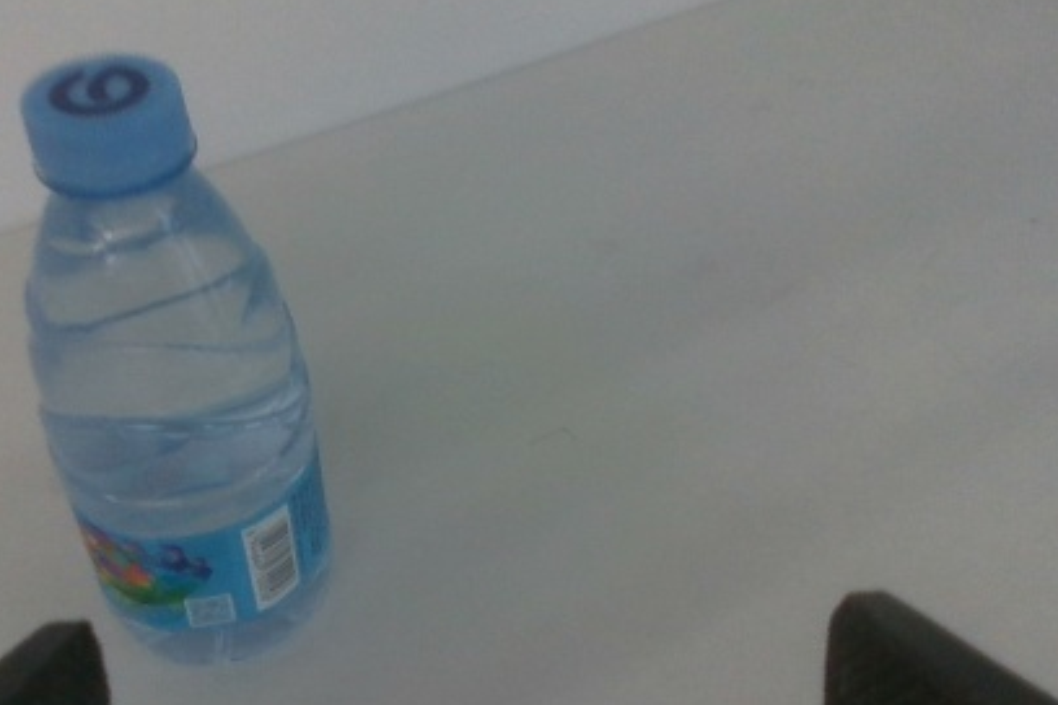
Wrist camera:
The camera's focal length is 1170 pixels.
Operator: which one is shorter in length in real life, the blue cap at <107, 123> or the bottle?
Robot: the blue cap
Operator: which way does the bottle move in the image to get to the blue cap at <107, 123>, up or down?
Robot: up
